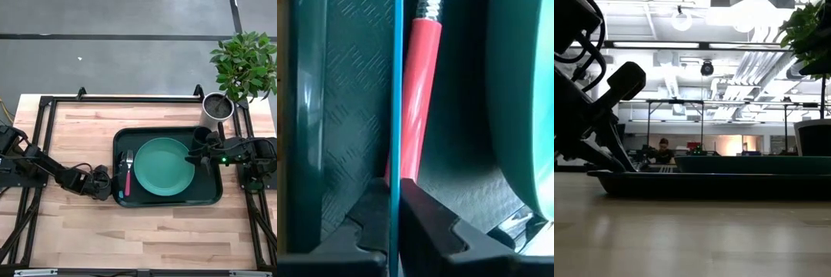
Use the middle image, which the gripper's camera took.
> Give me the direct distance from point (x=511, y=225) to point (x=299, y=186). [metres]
0.213 m
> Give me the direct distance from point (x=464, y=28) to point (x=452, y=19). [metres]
0.012 m
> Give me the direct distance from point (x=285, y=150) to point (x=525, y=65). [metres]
0.096 m
